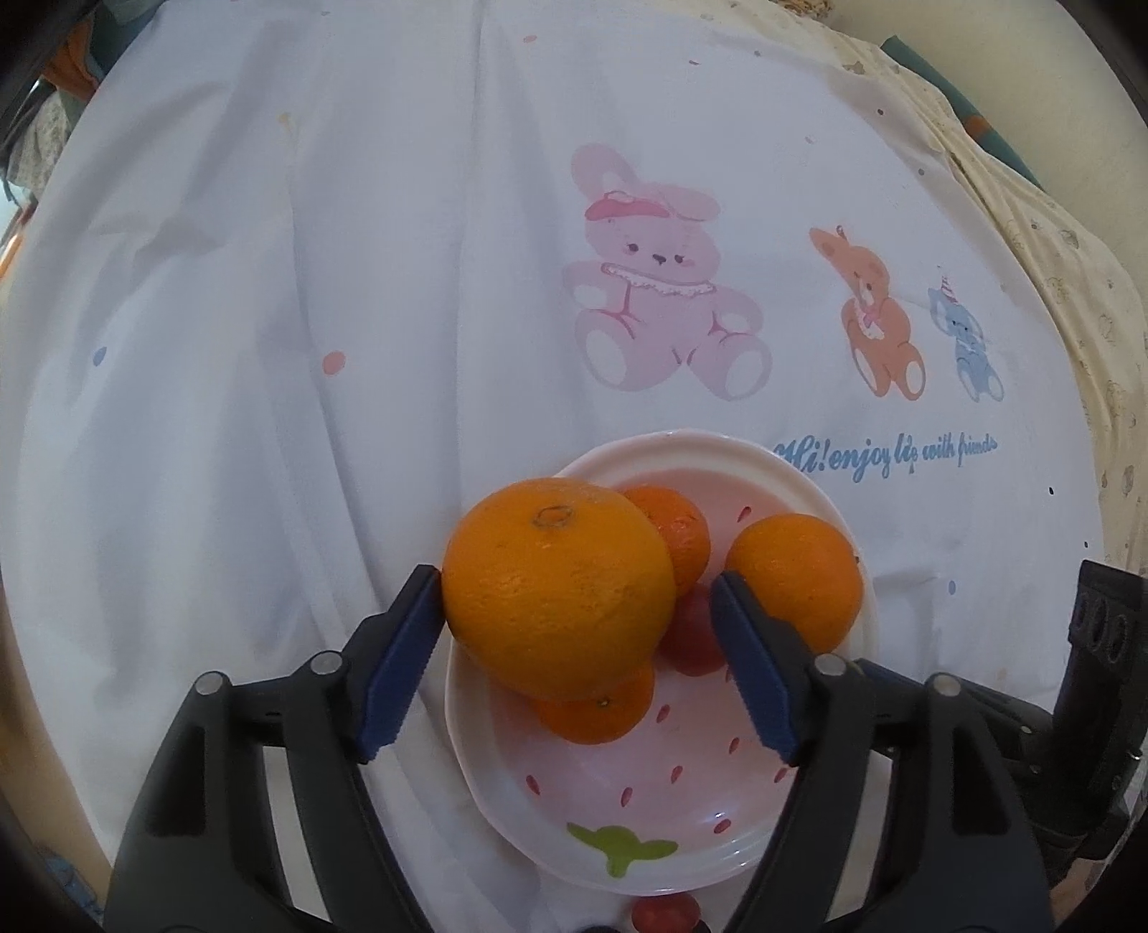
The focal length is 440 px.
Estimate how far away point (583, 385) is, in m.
0.187
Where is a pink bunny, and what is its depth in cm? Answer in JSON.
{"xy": [660, 316], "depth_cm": 20.5}
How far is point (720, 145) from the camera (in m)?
0.252
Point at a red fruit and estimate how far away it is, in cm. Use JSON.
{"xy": [689, 635], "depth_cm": 15.2}
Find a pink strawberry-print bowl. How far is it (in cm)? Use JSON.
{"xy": [717, 811], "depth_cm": 14.5}
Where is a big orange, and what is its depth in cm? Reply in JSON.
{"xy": [556, 588], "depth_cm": 9.5}
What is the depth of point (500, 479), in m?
0.163
